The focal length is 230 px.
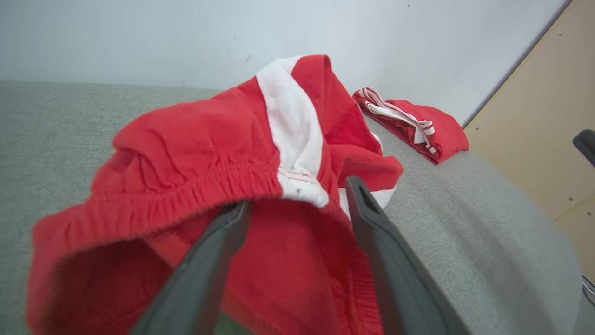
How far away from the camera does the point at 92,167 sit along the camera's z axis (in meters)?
0.144

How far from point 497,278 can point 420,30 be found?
563 mm

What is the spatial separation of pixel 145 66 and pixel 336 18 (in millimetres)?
380

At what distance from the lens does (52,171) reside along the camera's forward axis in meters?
0.132

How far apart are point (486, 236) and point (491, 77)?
30.85 inches

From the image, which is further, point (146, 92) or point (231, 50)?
point (231, 50)

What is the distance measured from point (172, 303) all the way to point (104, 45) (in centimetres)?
43.6

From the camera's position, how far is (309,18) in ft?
1.497

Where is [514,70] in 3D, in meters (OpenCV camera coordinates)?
(0.781, -0.324, 0.765)

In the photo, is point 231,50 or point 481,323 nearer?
point 481,323

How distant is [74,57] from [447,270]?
0.550 meters

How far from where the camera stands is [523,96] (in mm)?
739

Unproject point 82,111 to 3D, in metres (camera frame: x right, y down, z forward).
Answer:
(-0.174, -0.041, 0.180)

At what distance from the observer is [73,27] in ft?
0.985

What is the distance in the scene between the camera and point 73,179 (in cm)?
13.3

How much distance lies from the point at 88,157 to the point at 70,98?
0.277ft

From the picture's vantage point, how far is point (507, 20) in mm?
606

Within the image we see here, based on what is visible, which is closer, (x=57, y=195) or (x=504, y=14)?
(x=57, y=195)

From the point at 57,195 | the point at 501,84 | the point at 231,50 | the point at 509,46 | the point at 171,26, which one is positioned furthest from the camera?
the point at 501,84

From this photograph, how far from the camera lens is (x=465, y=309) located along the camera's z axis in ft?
0.607

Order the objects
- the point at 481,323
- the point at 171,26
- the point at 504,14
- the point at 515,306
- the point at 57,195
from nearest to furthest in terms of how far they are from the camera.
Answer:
the point at 57,195 < the point at 481,323 < the point at 515,306 < the point at 171,26 < the point at 504,14

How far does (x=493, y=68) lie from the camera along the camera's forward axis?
0.743 meters

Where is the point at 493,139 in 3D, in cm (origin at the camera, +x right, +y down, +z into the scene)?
(74.6, -8.4, 82.5)
